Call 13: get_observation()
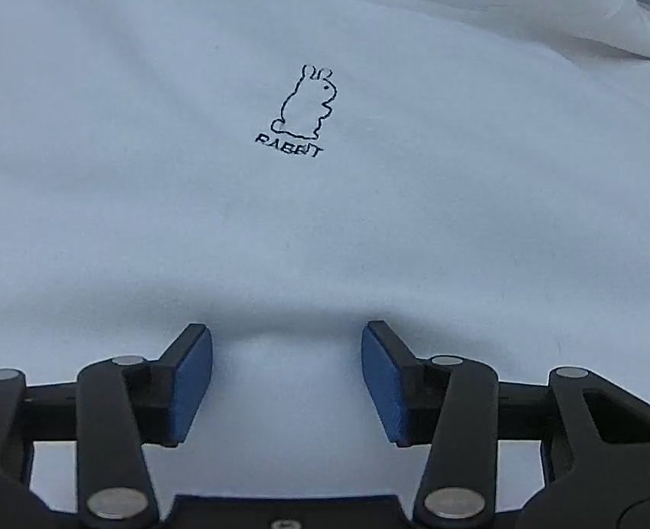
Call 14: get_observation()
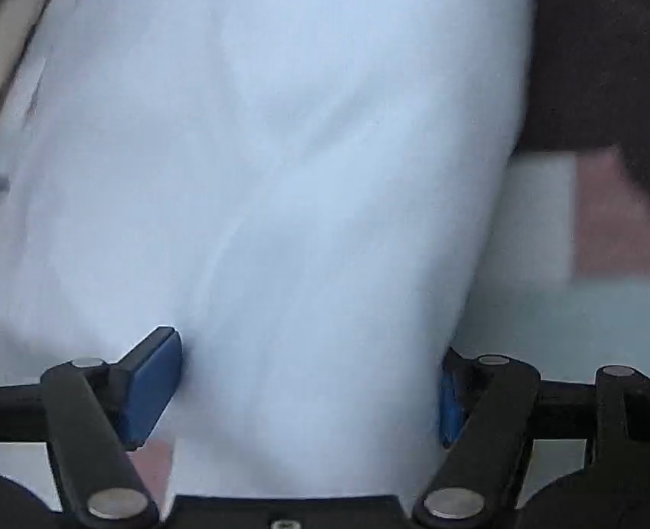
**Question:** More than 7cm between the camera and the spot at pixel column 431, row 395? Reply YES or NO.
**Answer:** YES

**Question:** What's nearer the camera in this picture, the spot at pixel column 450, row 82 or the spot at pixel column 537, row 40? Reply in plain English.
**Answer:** That's the spot at pixel column 450, row 82.

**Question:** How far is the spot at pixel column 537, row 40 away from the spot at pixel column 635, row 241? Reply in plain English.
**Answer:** Best guess: 7.4cm.

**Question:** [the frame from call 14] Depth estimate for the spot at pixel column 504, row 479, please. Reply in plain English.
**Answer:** The camera is 6.6cm from the spot at pixel column 504, row 479.

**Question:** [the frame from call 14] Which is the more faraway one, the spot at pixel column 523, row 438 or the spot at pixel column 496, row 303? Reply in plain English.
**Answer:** Looks like the spot at pixel column 496, row 303.

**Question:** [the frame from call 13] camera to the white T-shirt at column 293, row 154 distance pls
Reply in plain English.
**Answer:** Depth: 18.3cm.

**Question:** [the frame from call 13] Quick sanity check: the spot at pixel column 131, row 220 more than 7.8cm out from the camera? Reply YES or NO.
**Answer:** YES

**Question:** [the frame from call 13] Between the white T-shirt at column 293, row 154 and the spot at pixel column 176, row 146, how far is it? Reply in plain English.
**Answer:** 3.9cm or so.

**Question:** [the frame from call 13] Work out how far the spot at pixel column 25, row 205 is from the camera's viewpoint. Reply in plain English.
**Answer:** Somewhere near 16.9cm.

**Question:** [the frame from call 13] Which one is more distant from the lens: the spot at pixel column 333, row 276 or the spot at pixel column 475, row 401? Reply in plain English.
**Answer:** The spot at pixel column 333, row 276 is further away.

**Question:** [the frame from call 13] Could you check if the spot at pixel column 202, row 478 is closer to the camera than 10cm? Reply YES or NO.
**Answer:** NO

